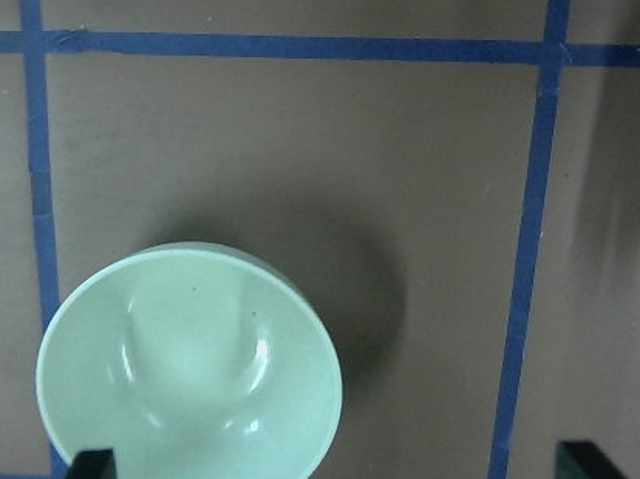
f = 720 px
### is the surface at column 442, row 226 further away than 50 centimeters from cam
Reply YES or NO.
NO

### Find the distance between the surface at column 442, row 226 and the surface at column 574, row 163. Answer in a sentence.
It's about 6.7 centimeters.

### Estimate depth: the surface at column 574, row 163. Tell me briefly.
Around 34.3 centimeters.

### From where this photo was taken, how far away is the surface at column 132, row 33? Answer in a sentence.
I'd say 32.0 centimeters.

